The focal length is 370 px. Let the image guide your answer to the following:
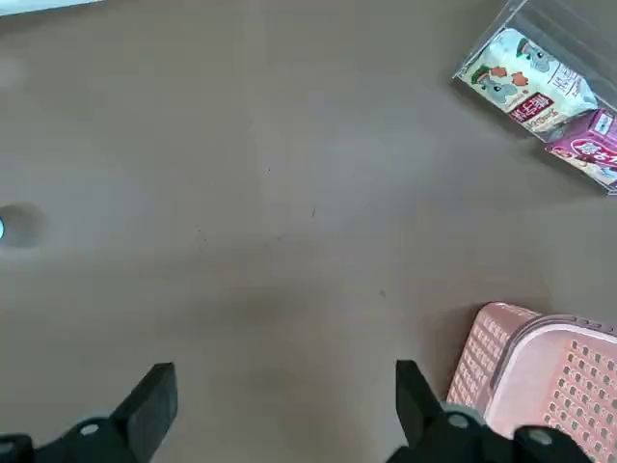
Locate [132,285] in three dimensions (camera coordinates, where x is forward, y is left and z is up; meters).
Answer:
(0.642, 0.306, -0.091)

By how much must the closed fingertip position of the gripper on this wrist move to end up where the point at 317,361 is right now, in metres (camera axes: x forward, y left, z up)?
(0.486, -0.022, -0.166)

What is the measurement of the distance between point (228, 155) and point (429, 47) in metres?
0.364

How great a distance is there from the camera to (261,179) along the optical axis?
61.5 centimetres

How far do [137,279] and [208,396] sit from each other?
9.49 inches

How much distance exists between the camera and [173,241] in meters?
0.631

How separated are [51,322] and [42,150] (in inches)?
11.75

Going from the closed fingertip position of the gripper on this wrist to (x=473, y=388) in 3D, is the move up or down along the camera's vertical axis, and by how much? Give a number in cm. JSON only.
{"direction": "down", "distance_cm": 17.0}

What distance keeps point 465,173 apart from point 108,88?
1.969 ft

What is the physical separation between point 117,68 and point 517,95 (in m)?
0.617

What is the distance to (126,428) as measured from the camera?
105 millimetres

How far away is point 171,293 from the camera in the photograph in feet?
2.100

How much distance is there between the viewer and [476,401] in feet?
1.686

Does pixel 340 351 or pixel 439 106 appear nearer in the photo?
pixel 439 106

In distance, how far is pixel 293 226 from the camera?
0.620 meters

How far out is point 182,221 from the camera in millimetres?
627

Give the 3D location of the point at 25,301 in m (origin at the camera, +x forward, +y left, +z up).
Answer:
(0.652, 0.501, -0.120)

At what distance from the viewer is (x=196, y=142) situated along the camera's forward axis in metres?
0.613

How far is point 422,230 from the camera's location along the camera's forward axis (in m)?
0.613

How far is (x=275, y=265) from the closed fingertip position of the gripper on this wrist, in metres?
0.475

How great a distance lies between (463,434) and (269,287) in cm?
55.3

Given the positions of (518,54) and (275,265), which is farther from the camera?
(275,265)

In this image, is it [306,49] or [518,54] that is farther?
[306,49]

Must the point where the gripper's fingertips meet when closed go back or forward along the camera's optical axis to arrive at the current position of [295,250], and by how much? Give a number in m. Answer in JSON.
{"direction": "forward", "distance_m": 0.468}

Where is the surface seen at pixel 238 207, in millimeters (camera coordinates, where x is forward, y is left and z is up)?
(621, 118, 42)
